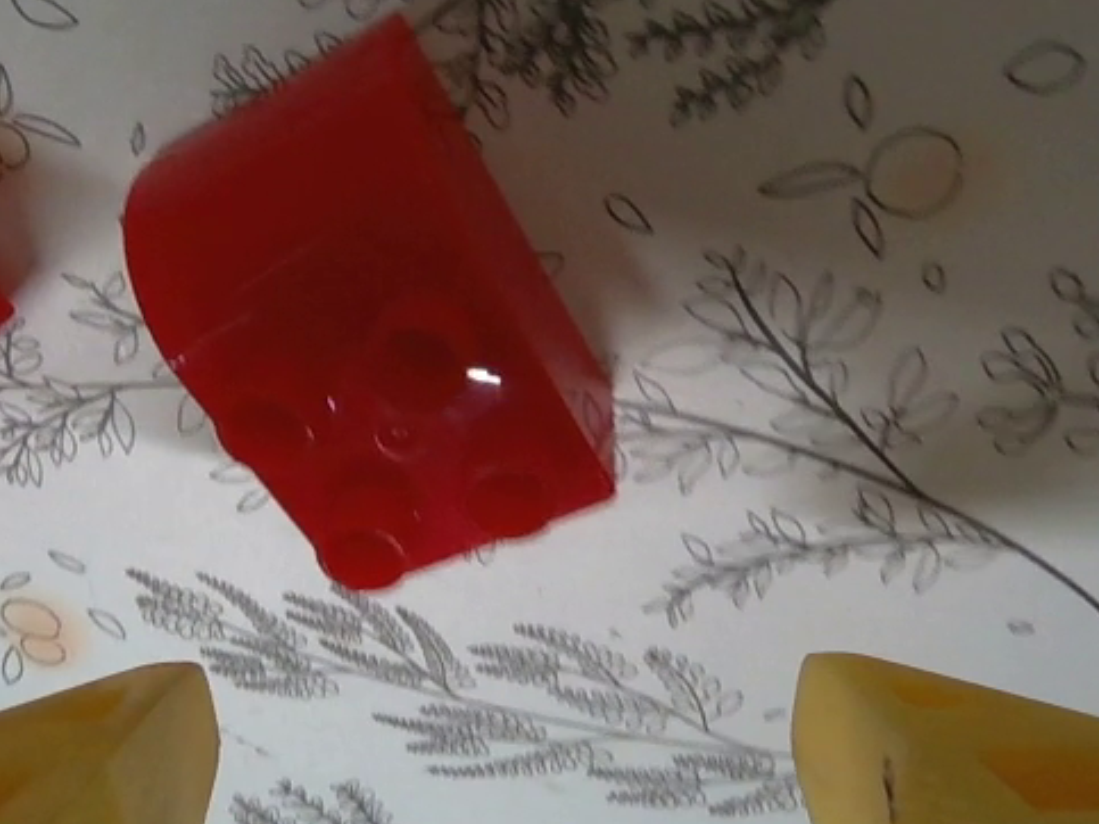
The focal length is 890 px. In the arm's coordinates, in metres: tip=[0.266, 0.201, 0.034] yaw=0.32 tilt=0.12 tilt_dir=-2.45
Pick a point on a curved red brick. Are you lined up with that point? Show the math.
Curved red brick: pixel (369, 306)
Spot straight below the gripper: (522, 550)
Error right in the image: about -0.012 m
Error up in the image: about 0.044 m
Image right, in the arm's axes = (cos(yaw), sin(yaw)) = (cos(0.32), sin(0.32)) = (0.949, 0.315)
Image up, in the arm's axes = (-sin(yaw), cos(yaw)) = (-0.315, 0.949)
Move = error right * image right + error up * image up = -0.012 * (0.949, 0.315) + 0.044 * (-0.315, 0.949) = (-0.025, 0.038) m
Target = tip + move = (0.266, 0.201) + (-0.025, 0.038) = (0.241, 0.239) m
Distance to move = sqrt((-0.025)^2 + 0.038^2) = 0.045 m
Lined up (within 0.02 m)? 0.045 >= 0.02, so no
